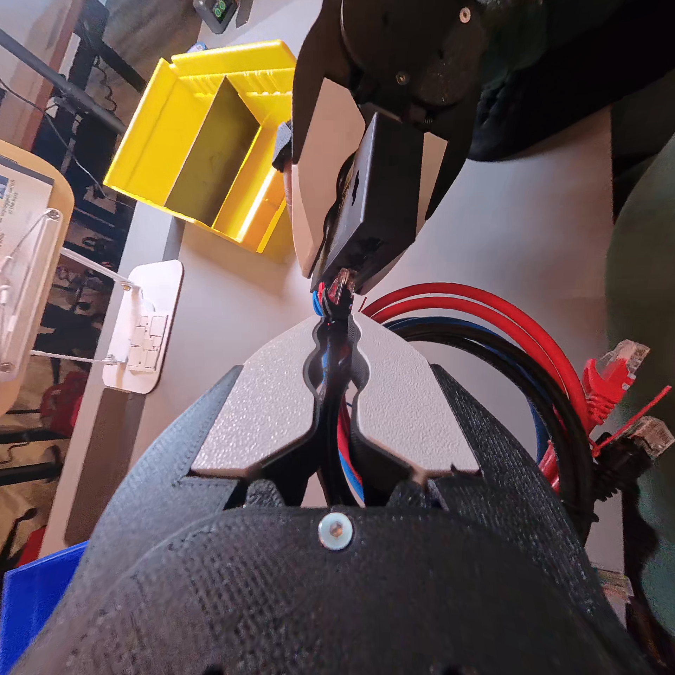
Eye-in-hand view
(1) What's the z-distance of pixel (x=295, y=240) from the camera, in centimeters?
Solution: 15.4 centimeters
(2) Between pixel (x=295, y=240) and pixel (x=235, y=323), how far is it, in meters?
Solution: 0.268 meters
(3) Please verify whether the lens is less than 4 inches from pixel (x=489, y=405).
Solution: no
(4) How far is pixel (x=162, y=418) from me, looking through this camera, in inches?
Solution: 16.5 inches
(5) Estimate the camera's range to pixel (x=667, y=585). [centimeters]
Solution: 16.9 centimeters
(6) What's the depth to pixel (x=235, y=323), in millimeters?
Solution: 392 millimeters
